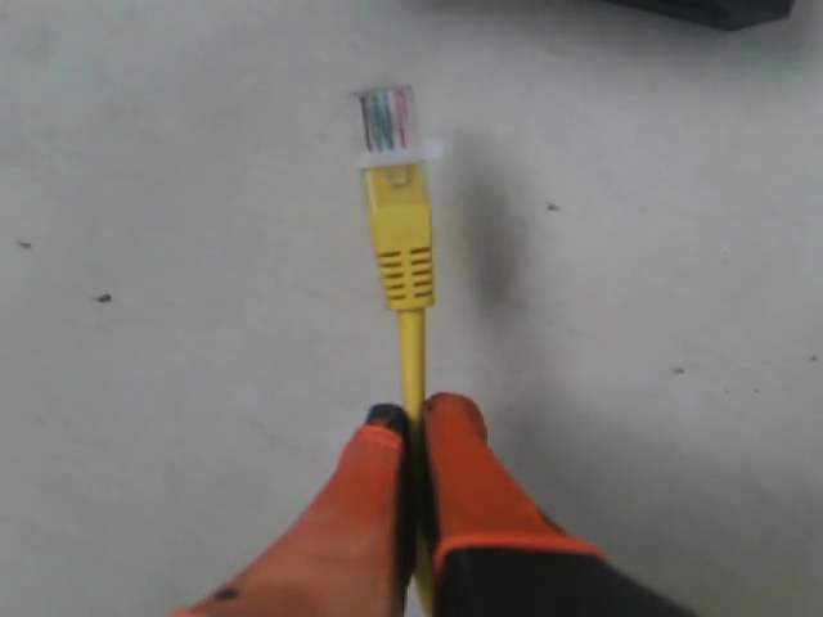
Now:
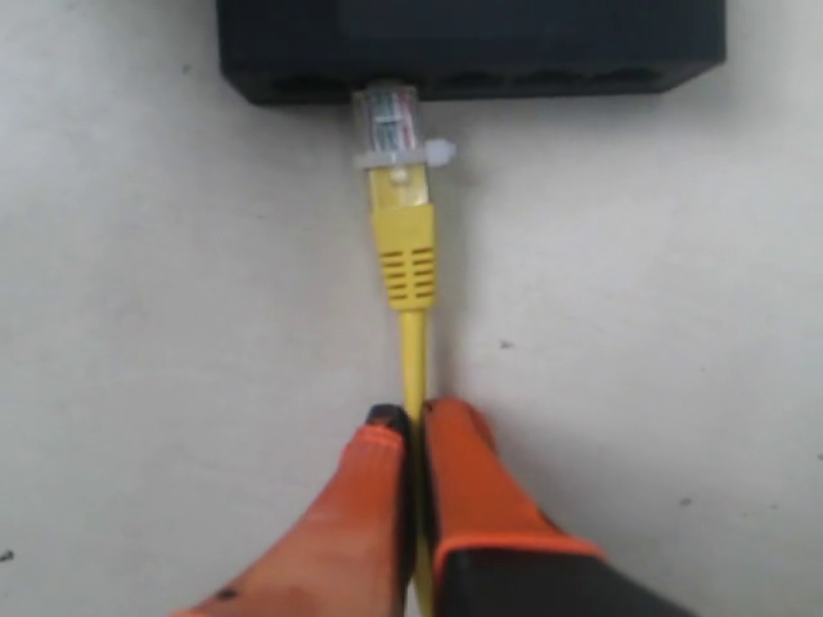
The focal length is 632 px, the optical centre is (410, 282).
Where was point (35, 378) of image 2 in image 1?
[143, 156]
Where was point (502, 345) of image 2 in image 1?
[548, 205]
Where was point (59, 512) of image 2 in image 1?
[152, 272]
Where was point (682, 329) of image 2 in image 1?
[717, 221]
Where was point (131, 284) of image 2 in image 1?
[233, 88]
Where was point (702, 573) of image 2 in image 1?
[676, 432]
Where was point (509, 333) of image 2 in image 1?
[557, 196]
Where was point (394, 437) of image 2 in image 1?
on the gripper
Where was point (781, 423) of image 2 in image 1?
[784, 322]
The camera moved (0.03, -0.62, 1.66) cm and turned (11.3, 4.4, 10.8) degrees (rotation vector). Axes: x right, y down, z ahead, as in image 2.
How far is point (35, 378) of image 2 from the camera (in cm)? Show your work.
Match in image 1: (143, 156)
Lens distortion: small
Without the rotation = (143, 156) rotated by (-11.3, -4.4, -10.8) degrees = (80, 337)
Shift in x = 80 - 35 = 45 px
Pixels from centre = 80 - 410 = -330 px
Depth = (focal length * move right - pixels from centre * move ahead) / shift = (632 * 0.03 - (-330) * 1.66) / 45 = (18.96 - (-547.8)) / 45 = 566.76 / 45 = 12.6 cm
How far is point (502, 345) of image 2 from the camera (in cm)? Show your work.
Match in image 1: (548, 205)
Lens distortion: small
Without the rotation = (548, 205) rotated by (-11.3, -4.4, -10.8) degrees = (492, 310)
Shift in y = 310 - 345 = -35 px
Pixels from centre = 310 - 282 = 28 px
Depth = (focal length * move down - pixels from centre * move ahead) / shift = (632 * (-0.62) - 28 * 1.66) / (-35) = (-391.84 - 46.48) / (-35) = -438.32 / (-35) = 12.5 cm
